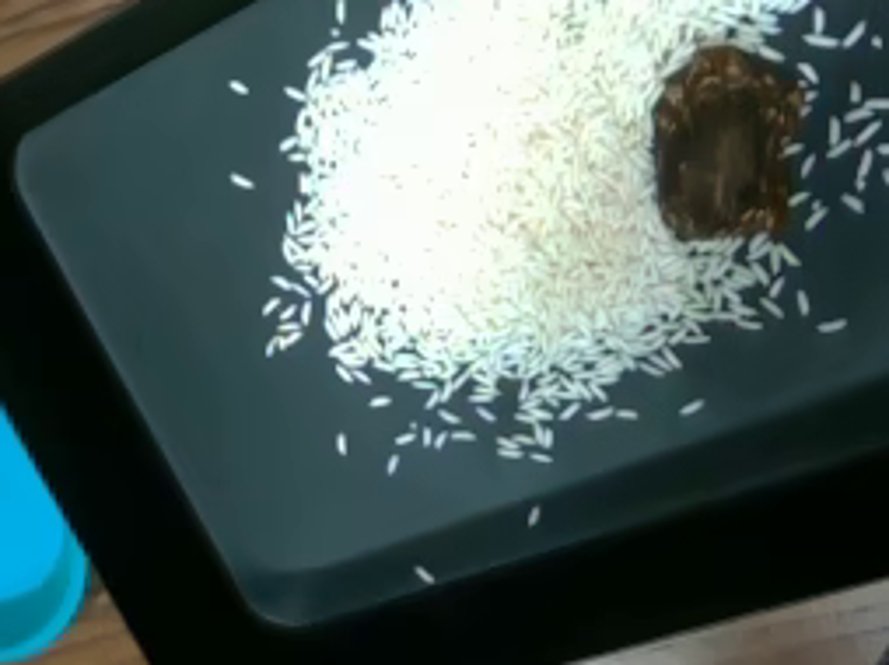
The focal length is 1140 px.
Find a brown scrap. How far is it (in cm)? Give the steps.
Location: (729, 110)
Endpoints: (729, 50), (729, 236)
Size in pixels = 236 − 50 = 186 px
Physical size ≈ 4.2 cm
Distance from the camera = focal length × physical size ÷ size in pixels = 1140 × 4.2 ÷ 186 = 25.7 cm
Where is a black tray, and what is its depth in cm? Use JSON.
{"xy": [887, 449], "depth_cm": 27.4}
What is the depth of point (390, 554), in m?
0.32
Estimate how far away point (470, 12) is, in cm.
27.0
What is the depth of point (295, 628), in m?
0.34
